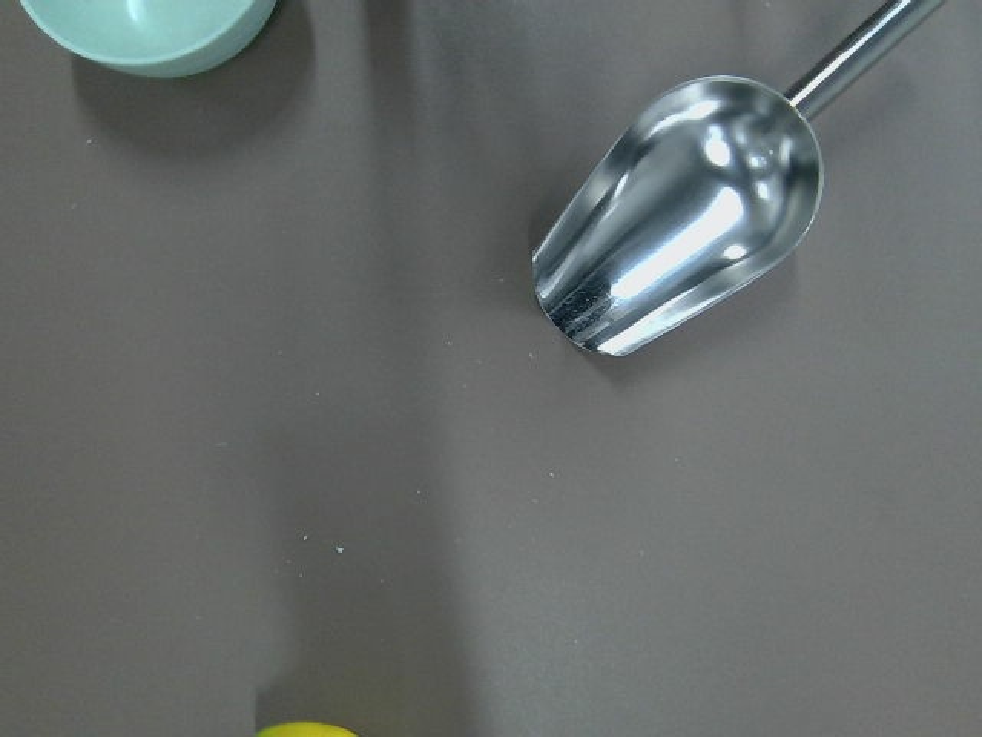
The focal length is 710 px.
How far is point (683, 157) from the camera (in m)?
0.344
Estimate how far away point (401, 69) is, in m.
0.383
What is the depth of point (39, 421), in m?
0.380
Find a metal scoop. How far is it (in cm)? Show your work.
Location: (703, 195)
Edge pixels: (669, 90), (812, 221)
Size in the image = √((812 − 669)² + (221 − 90)²) = 194 px
Physical size ≈ 9.0 cm
Distance from the camera = focal length × physical size / size in the image = 710 × 9.0 / 194 = 32.9 cm
